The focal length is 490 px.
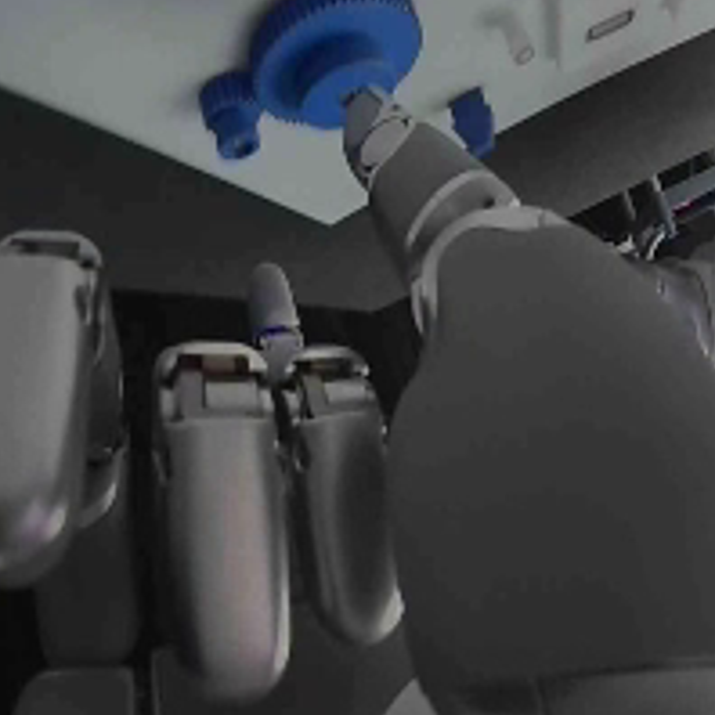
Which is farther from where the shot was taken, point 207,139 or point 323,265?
point 323,265

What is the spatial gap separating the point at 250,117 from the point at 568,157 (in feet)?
1.040

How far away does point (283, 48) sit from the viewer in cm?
13.6

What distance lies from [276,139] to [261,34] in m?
0.067

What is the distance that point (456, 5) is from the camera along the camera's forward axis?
0.156 meters

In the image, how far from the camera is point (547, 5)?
0.166 metres

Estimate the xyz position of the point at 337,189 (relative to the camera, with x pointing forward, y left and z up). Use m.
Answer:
(0.274, 0.012, 0.078)

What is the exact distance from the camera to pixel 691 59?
0.261 m

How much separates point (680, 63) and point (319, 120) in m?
0.274

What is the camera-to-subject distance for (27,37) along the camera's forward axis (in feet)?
0.337

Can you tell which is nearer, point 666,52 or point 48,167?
point 48,167

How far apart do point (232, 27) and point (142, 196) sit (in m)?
0.104

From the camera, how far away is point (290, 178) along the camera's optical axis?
0.241 m

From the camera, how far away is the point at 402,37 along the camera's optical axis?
14.7cm

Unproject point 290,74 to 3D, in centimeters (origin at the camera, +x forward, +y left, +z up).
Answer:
(14.7, 2.3, 7.4)

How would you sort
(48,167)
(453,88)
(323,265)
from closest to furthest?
(48,167) → (453,88) → (323,265)

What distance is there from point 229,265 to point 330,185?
0.106 m

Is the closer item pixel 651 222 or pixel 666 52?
pixel 666 52

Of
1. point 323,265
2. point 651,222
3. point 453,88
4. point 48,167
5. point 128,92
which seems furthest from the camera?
point 651,222

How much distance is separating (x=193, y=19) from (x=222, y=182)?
0.352 ft

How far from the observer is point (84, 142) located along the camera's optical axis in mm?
159

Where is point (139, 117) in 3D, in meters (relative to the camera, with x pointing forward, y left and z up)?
(0.153, 0.078, 0.066)

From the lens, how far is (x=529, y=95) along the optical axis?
0.242m
